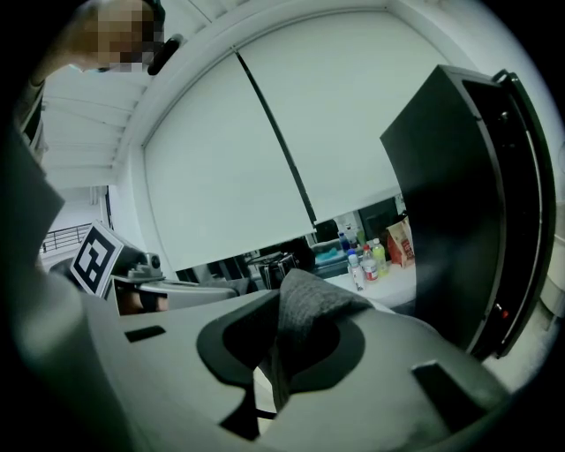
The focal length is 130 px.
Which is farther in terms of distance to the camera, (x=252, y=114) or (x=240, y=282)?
(x=252, y=114)

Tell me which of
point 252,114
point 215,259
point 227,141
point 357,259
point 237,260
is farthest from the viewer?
point 237,260

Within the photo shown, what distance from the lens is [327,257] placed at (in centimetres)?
116.7

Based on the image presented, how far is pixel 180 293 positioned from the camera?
0.339 ft

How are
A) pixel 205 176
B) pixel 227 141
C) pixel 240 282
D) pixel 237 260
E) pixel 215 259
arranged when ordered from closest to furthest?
1. pixel 240 282
2. pixel 227 141
3. pixel 205 176
4. pixel 215 259
5. pixel 237 260

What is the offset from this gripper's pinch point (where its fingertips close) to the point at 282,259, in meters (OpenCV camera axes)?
(0.004, 0.148, 0.631)

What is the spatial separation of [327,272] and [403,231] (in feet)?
1.72

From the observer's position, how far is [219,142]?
2.689 feet

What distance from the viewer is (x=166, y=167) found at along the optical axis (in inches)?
41.30

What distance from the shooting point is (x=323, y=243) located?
4.295 feet

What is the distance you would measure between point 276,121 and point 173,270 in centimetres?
185.1

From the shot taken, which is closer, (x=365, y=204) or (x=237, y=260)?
(x=365, y=204)

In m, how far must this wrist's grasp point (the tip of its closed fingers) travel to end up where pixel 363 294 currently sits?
0.67

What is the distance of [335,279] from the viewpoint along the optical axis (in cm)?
78.8

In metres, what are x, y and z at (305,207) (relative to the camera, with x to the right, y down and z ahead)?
(0.125, -0.089, 0.733)

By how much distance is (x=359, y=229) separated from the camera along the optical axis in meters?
1.00

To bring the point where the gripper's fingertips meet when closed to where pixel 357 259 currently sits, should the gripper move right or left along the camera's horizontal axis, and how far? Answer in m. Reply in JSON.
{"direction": "right", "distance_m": 0.379}

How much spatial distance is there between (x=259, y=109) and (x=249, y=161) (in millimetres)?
366

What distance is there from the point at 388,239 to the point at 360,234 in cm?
36.4

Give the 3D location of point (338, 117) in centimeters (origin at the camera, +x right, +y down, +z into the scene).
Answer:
(30.5, -58.6, 59.0)

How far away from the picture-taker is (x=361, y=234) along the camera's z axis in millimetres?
986

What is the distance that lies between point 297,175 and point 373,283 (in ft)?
2.37

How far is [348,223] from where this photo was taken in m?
1.07

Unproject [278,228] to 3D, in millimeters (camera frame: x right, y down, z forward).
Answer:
(-30, 27, 797)

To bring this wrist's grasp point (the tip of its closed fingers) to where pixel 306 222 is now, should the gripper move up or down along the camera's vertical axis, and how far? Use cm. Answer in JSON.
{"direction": "up", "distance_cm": 6.3}

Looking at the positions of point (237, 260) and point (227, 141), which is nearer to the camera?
point (227, 141)

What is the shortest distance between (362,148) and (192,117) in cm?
137.5
